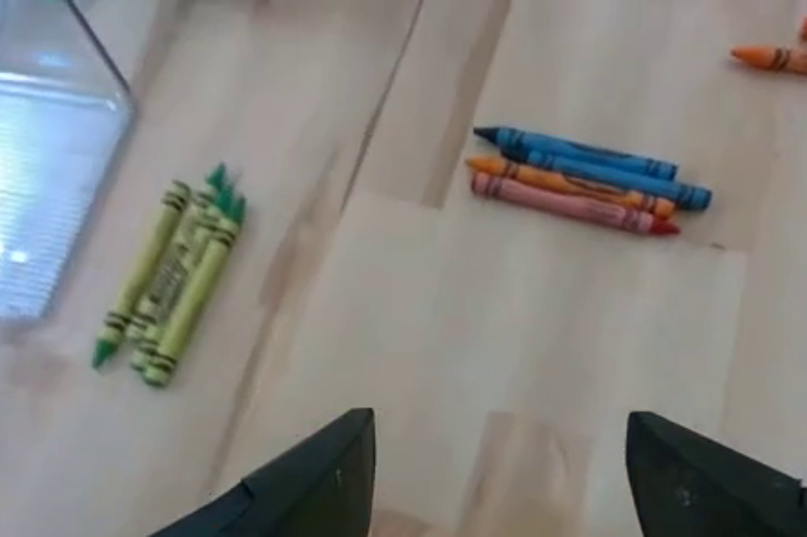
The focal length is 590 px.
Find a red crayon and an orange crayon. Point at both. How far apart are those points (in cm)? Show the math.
Red crayon: pixel (587, 210), depth: about 25.2 cm
Orange crayon: pixel (806, 62), depth: about 26.5 cm
Difference in the image plane: about 12.4 cm
Depth difference = 26.5 - 25.2 = 1.3 cm
Distance = sqrt(difference in the image plane^2 + depth difference^2) = sqrt(12.4^2 + 1.3^2) = 12.5 cm
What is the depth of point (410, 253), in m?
0.259
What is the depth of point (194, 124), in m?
0.289
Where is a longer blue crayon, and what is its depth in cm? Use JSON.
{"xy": [510, 139], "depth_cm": 26.4}
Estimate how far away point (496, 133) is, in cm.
26.6
